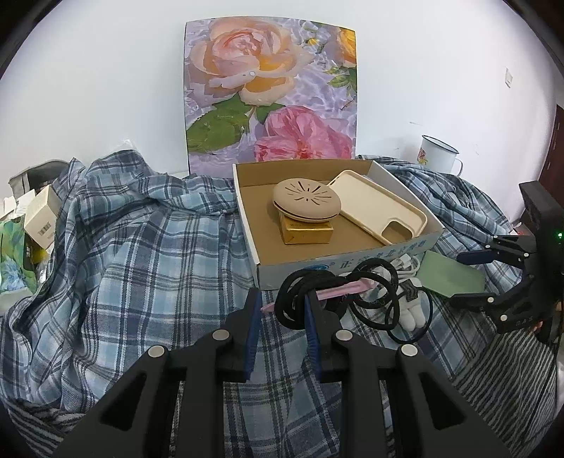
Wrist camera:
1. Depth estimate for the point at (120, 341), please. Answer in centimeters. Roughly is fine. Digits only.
14
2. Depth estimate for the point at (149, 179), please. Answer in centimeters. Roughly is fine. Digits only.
25
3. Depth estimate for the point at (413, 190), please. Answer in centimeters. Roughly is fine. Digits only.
32
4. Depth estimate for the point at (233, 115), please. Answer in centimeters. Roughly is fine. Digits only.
29
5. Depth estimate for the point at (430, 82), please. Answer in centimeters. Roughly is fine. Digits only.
36
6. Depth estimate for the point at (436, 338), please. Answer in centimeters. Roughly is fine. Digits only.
15
